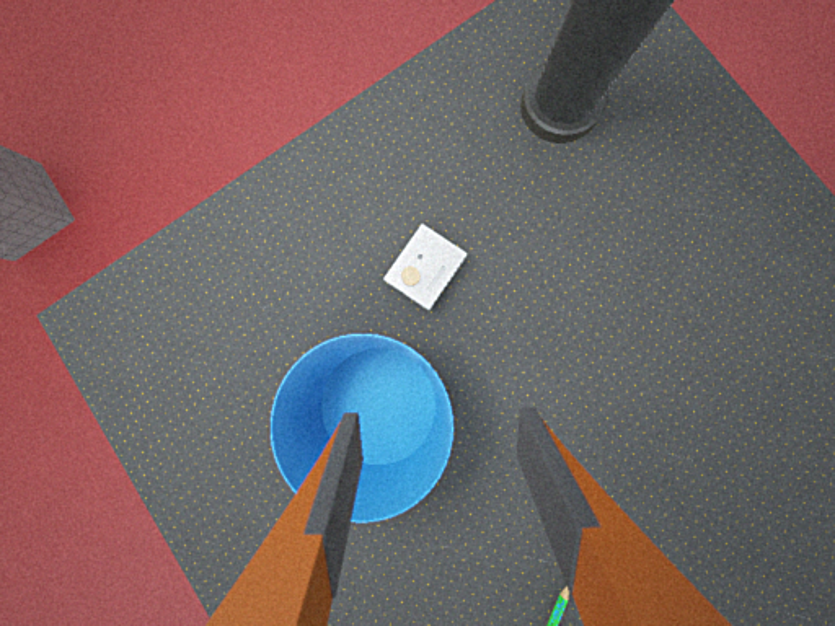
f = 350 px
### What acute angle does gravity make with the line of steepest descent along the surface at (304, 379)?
Approximately 8°.

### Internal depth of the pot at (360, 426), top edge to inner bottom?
Approximately 9 centimetres.

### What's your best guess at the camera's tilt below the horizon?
Approximately 85°.

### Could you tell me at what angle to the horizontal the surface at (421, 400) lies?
Approximately 0°.

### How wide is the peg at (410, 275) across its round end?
Approximately 2 centimetres.

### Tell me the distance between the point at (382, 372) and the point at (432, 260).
Approximately 13 centimetres.

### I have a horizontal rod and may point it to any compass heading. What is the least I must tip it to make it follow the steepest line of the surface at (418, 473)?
Approximately 82°.

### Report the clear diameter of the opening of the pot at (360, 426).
Approximately 15 centimetres.

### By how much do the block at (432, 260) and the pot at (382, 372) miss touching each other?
Approximately 5 centimetres.

